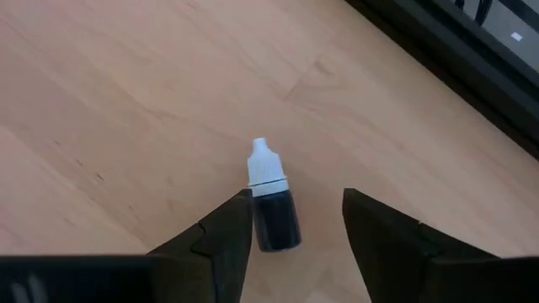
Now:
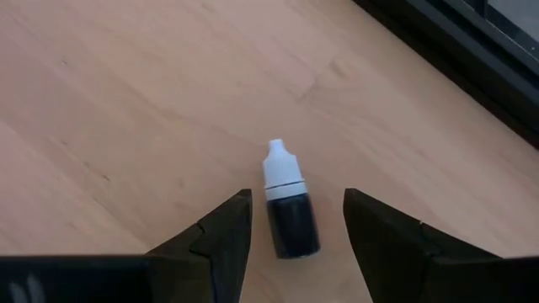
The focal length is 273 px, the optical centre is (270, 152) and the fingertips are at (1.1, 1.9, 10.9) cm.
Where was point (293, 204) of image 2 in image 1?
[275, 201]
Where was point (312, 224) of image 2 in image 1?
[293, 219]
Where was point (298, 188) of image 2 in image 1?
[281, 185]
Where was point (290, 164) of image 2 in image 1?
[273, 162]
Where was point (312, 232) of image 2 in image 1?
[294, 227]
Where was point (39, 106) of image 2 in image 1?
[35, 109]
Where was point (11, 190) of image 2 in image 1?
[10, 189]
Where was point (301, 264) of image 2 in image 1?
[283, 257]
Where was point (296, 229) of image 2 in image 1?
[279, 224]
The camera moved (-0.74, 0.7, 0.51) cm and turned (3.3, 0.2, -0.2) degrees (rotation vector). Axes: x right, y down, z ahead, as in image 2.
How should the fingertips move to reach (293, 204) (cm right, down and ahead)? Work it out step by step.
Match in image 1: (275, 201)
Lens distortion: small
Corrected for the turn = (275, 201) rotated by (-3.3, -0.2, 0.2) degrees = (274, 217)
Shift in x = 274 - 293 = -19 px
Pixels from centre = 274 - 270 = 4 px
Depth = (focal length * move right - pixels from centre * move ahead) / shift = (273 * (-0.74) - 4 * 0.51) / (-19) = (-202.02 - 2.04) / (-19) = -204.06 / (-19) = 10.7 cm
Right of the camera = (x - centre x) * depth / focal length = (293 - 270) * 10.7 / 273 = 0.9 cm
Down from the camera = (y - centre y) * depth / focal length = (204 - 152) * 10.7 / 273 = 2.0 cm
From the fingertips = (right, down, depth) - fingertips = (0.9, 2.0, 10.7) - (1.1, 1.9, 10.9) = (-0.2, 0.1, -0.2) cm
Between the fingers? yes
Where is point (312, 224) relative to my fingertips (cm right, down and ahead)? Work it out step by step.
Match in image 1: (293, 219)
Lens distortion: small
Corrected for the turn = (293, 219) rotated by (-3.3, -0.2, 0.2) degrees = (292, 236)
Shift in x = 292 - 312 = -20 px
Pixels from centre = 292 - 270 = 22 px
Depth = (focal length * move right - pixels from centre * move ahead) / shift = (273 * (-0.74) - 22 * 0.51) / (-20) = (-202.02 - 11.22) / (-20) = -213.24 / (-20) = 10.7 cm
Right of the camera = (x - centre x) * depth / focal length = (312 - 270) * 10.7 / 273 = 1.6 cm
Down from the camera = (y - centre y) * depth / focal length = (224 - 152) * 10.7 / 273 = 2.8 cm
From the fingertips = (right, down, depth) - fingertips = (1.6, 2.8, 10.7) - (1.1, 1.9, 10.9) = (0.5, 0.9, -0.2) cm
Between the fingers? yes
